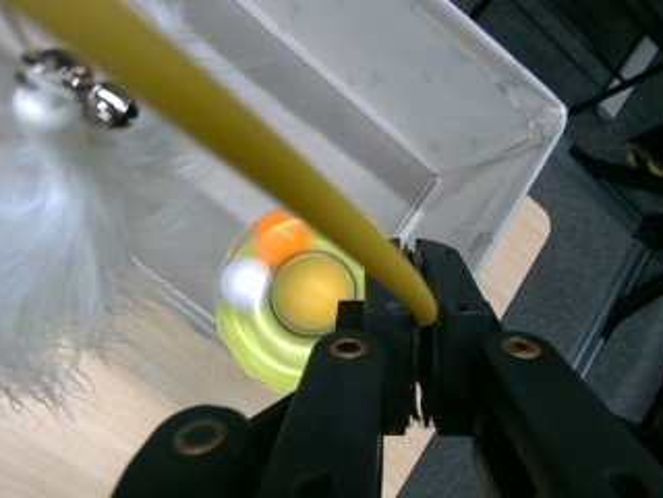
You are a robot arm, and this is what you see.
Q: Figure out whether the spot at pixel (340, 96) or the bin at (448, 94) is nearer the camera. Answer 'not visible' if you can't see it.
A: The bin at (448, 94)
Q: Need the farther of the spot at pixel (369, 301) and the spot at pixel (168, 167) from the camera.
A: The spot at pixel (168, 167)
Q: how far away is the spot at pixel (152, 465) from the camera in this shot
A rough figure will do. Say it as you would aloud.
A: Two inches
